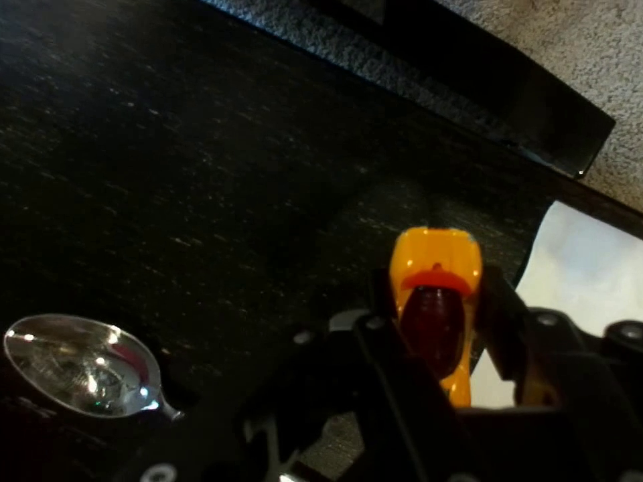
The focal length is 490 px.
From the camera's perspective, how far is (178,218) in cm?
24.0

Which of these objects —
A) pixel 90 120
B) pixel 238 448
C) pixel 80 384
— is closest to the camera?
pixel 238 448

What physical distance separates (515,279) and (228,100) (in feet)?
0.534

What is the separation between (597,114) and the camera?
50.6 centimetres

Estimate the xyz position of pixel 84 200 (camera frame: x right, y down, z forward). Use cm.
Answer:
(-11.4, -2.0, 24.4)

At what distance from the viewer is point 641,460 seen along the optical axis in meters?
0.071

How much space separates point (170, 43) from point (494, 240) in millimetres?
183

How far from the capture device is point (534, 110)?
0.504m

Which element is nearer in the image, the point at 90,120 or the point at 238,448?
the point at 238,448

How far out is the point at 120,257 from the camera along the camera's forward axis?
24.2cm

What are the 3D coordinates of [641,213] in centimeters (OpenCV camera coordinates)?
(15.4, -1.3, 22.9)

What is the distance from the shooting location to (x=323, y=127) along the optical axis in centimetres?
23.7

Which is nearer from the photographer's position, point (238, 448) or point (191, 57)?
point (238, 448)

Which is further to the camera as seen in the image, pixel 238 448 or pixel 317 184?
pixel 317 184

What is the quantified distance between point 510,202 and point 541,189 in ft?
0.053

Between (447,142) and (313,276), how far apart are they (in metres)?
0.091

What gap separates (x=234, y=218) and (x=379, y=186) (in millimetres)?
71

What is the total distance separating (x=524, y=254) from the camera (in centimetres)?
23.0

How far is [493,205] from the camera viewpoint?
0.232 metres

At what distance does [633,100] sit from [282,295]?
60.4 centimetres

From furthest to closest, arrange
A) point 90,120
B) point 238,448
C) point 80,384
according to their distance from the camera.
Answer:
point 90,120 → point 80,384 → point 238,448

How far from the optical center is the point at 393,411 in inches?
3.43

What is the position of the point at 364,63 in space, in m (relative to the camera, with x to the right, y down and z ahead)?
(0.058, -0.238, 0.659)
